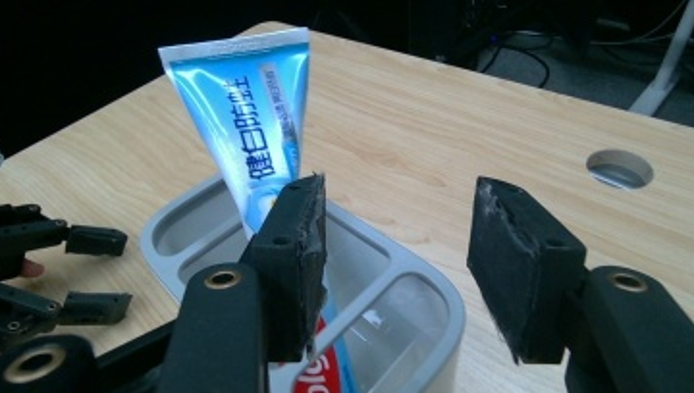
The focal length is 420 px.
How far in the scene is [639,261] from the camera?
10.82 inches

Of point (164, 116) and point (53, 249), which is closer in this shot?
point (53, 249)

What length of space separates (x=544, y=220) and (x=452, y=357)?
8.2cm

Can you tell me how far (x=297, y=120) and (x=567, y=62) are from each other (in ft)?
5.679

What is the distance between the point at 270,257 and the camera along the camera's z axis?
0.241 feet

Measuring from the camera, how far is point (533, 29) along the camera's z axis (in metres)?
1.777

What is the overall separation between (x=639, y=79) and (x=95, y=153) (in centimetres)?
168.3

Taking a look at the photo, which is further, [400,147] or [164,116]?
[164,116]

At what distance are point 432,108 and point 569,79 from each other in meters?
1.342

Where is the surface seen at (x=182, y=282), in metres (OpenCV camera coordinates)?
(-0.070, 0.037, 0.182)

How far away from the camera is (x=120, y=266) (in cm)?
34.6

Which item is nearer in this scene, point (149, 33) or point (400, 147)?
point (400, 147)

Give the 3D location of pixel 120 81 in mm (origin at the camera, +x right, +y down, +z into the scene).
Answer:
(-458, -233, 865)

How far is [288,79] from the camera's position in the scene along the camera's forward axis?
175 millimetres

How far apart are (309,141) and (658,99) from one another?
139.4 centimetres

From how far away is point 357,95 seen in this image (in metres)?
0.470

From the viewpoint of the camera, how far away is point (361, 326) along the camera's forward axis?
0.166 meters

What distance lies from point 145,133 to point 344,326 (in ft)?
1.341

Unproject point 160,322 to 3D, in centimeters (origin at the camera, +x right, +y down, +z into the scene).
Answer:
(-13.2, 9.0, 30.4)

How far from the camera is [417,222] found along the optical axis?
0.330m

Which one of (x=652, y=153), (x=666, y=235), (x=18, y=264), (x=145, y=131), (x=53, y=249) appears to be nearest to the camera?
(x=666, y=235)

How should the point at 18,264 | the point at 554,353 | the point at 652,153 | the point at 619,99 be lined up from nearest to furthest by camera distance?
the point at 554,353, the point at 18,264, the point at 652,153, the point at 619,99

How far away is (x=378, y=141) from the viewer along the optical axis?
0.408 meters
